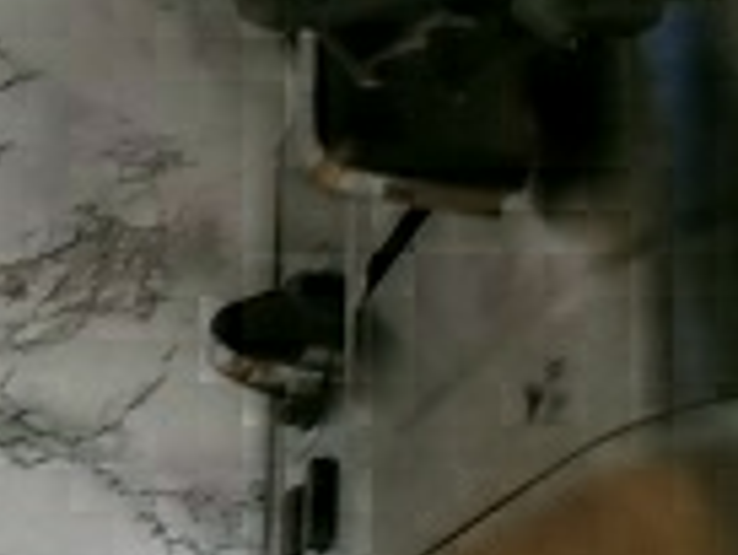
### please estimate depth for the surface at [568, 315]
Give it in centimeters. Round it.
approximately 20 cm

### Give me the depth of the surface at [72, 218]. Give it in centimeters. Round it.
approximately 35 cm

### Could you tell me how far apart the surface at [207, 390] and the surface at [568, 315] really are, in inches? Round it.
approximately 6 in

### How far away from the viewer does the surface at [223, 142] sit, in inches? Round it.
approximately 15 in

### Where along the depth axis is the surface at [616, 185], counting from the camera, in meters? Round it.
approximately 0.19 m

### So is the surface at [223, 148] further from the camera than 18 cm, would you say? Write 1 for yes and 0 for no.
1

